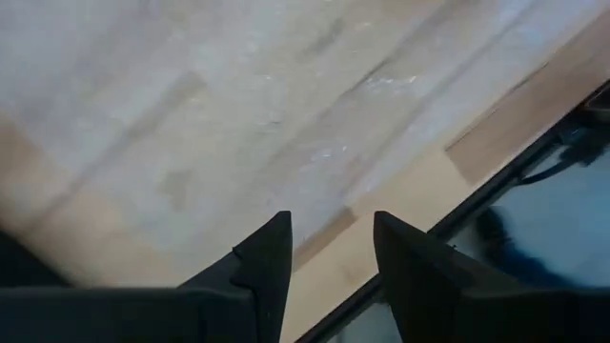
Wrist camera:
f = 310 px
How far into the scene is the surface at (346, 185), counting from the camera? 25.3 cm.
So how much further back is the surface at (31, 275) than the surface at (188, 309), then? 19.7 cm.
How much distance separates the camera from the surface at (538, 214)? 27.5 cm.
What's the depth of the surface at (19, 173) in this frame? 22.6 cm.
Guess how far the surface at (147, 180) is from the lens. 23.6 cm.
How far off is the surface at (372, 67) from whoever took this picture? 23.6 cm.
